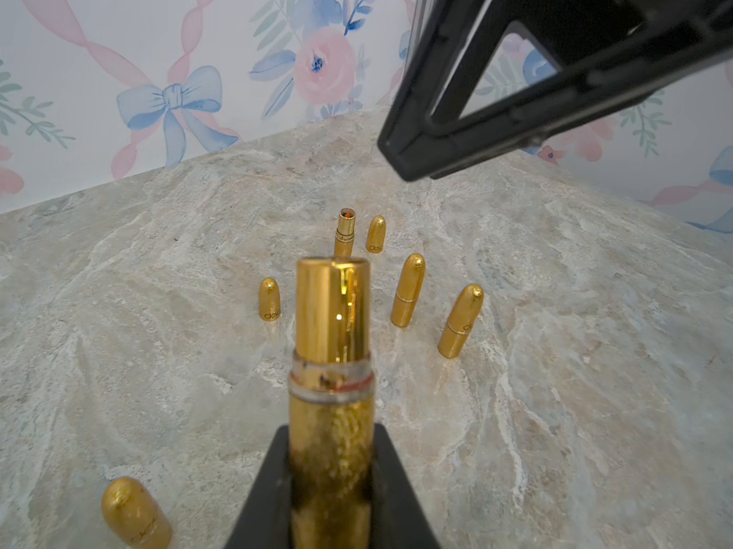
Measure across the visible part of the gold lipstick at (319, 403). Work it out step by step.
Physical size ≈ 1.7 cm
Edge pixels: (289, 403), (373, 403)
Size in the image = 373 − 289 = 84 px
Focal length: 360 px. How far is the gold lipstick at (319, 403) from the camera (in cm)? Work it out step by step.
Depth = focal length × physical size / size in the image = 360 × 1.7 / 84 = 7.3 cm
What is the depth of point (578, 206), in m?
0.493
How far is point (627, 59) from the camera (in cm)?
6.9
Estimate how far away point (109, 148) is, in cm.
46.5
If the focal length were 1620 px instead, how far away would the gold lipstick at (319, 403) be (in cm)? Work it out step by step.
Depth = focal length × physical size / size in the image = 1620 × 1.7 / 84 = 32.8 cm
